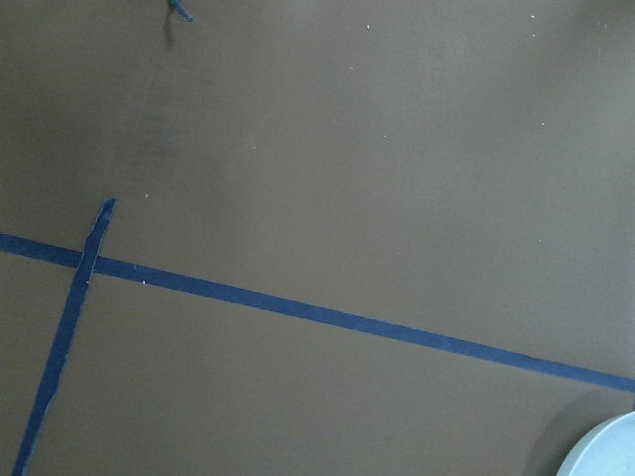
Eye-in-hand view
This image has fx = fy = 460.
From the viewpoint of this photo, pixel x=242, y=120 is 30.1 cm away.
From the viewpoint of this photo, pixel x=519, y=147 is 35.0 cm away.
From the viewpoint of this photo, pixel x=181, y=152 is 28.8 cm away.
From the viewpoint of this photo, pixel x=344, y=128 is 31.7 cm away.
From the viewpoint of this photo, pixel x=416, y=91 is 33.6 cm away.
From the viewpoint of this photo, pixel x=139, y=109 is 28.6 cm away.
